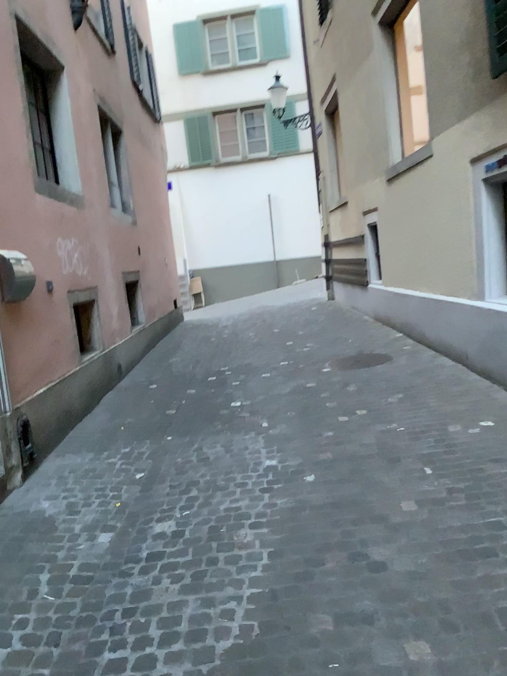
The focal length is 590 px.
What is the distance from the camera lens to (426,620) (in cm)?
212

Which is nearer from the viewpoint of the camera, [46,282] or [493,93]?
[493,93]

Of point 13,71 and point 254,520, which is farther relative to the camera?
point 13,71

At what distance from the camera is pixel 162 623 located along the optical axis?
7.55 ft

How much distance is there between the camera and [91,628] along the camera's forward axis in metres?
2.32

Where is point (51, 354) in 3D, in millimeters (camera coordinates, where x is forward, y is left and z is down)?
(4550, 1552, 125)

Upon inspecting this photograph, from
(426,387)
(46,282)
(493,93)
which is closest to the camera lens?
(493,93)

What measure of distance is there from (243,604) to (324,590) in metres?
0.33

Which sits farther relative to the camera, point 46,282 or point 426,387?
point 426,387

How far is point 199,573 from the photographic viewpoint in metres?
2.60

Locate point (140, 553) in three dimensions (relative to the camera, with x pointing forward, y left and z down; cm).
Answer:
(282, 53, 102)

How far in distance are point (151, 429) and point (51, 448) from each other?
2.58ft

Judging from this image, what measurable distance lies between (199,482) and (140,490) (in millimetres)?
352

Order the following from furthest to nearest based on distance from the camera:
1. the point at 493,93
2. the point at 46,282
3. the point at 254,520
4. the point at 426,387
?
the point at 426,387, the point at 46,282, the point at 493,93, the point at 254,520

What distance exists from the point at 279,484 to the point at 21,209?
2638 mm

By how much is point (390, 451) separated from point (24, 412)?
2.34m

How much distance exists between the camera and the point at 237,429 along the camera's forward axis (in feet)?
14.9

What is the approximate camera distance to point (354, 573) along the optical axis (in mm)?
2462

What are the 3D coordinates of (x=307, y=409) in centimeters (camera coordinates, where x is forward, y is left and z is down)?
(478, -44, 58)

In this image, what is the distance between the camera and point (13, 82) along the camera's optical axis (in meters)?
4.26

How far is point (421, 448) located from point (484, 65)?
278cm

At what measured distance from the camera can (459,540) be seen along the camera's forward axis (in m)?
2.59

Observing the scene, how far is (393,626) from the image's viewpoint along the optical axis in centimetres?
212
